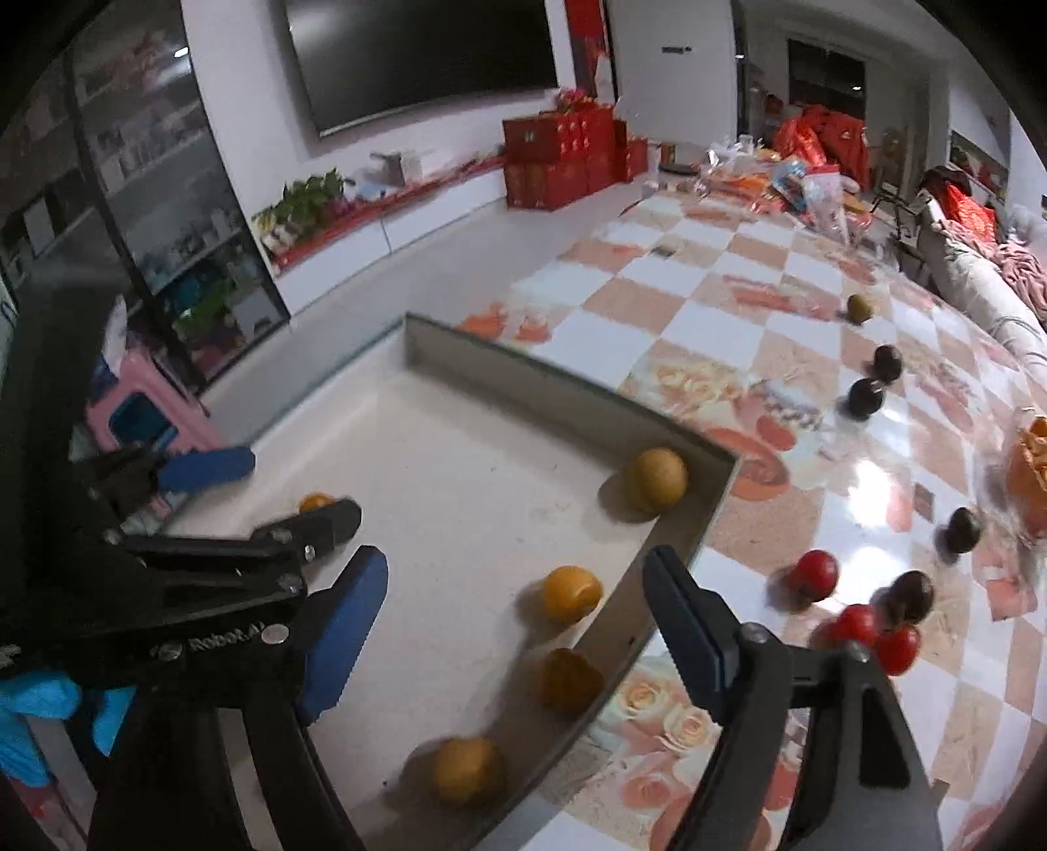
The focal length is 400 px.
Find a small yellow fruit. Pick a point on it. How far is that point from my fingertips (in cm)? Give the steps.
Where the fingertips would meet: at (517, 558), depth ~ 12.9 cm
Small yellow fruit: at (572, 592), depth ~ 13.0 cm
Ahead = object depth - fingertip depth = 13.0 - 12.9 = 0.1 cm
Right of the fingertips ~ 1.9 cm
Down from the fingertips ~ 1.3 cm
Total distance = sqrt(ahead**2 + right**2 + down**2) = sqrt(0.1**2 + 1.9**2 + 1.3**2) = 2.3 cm
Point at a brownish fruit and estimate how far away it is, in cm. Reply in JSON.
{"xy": [656, 476], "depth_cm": 15.7}
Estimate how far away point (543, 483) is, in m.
0.185
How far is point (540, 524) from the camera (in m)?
0.172
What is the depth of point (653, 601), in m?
0.103
